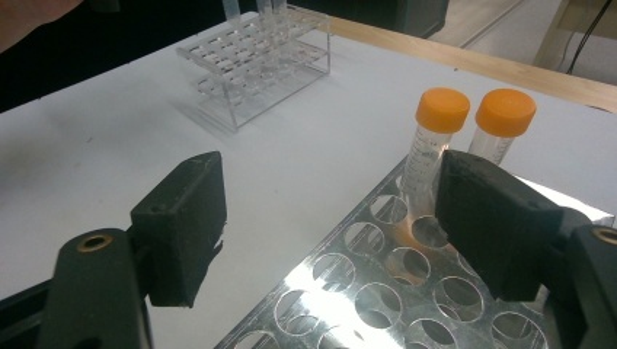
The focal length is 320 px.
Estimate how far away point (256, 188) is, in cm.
28.2
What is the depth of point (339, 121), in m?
0.340
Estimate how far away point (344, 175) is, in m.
0.285
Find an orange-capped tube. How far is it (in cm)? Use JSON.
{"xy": [443, 112], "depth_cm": 13.2}
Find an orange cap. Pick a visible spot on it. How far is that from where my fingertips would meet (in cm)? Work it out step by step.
Where the fingertips would meet: pixel (333, 192), depth ≈ 11.2 cm
Orange cap: pixel (507, 111), depth ≈ 13.0 cm
Ahead = object depth - fingertip depth = 13.0 - 11.2 = 1.8 cm
Right of the fingertips ≈ 7.4 cm
Down from the fingertips ≈ -3.3 cm
Total distance = √(ahead² + right² + down²) = √(1.8² + 7.4² + (-3.3)²) = 8.3 cm
